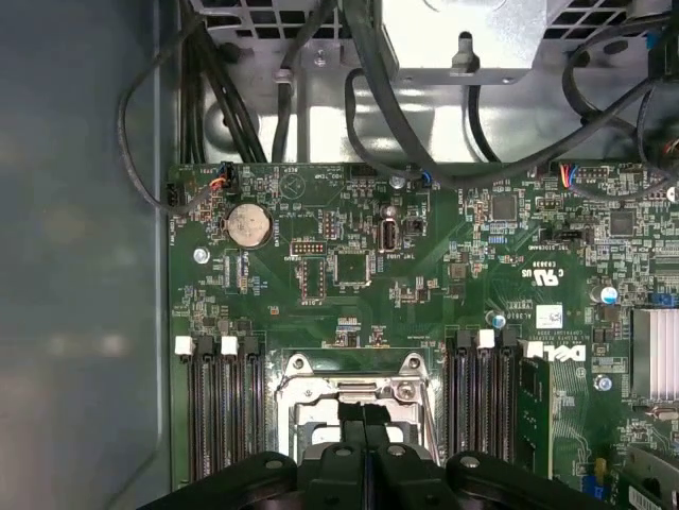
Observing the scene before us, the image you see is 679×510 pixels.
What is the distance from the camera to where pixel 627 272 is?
0.206 metres

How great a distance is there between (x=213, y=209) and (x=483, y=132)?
0.471 ft

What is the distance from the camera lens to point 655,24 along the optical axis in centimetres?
19.3

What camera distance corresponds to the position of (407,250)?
20.6 centimetres

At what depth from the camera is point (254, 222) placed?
0.654 feet

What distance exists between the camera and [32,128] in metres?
0.117

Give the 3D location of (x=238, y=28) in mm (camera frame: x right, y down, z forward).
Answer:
(-48, -112, 200)

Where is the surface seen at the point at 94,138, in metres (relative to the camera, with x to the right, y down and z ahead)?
(-0.086, -0.043, 0.148)

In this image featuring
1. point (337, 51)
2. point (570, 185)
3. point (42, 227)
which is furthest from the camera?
point (337, 51)

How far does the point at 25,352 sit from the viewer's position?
114 millimetres

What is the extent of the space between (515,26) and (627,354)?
0.170 meters

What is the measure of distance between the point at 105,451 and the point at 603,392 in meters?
0.225

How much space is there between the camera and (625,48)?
217 mm

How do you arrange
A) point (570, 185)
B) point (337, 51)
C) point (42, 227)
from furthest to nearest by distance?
point (337, 51) → point (570, 185) → point (42, 227)

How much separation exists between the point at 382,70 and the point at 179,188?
114mm

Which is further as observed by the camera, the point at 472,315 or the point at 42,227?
the point at 472,315

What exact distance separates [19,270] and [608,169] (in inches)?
9.60

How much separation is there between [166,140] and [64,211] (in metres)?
0.086

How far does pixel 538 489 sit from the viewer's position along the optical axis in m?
0.096

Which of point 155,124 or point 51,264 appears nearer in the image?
point 51,264

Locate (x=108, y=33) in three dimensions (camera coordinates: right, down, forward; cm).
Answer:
(-8.6, -8.5, 15.6)

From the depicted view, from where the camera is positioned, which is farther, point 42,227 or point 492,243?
point 492,243

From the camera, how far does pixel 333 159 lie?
219mm
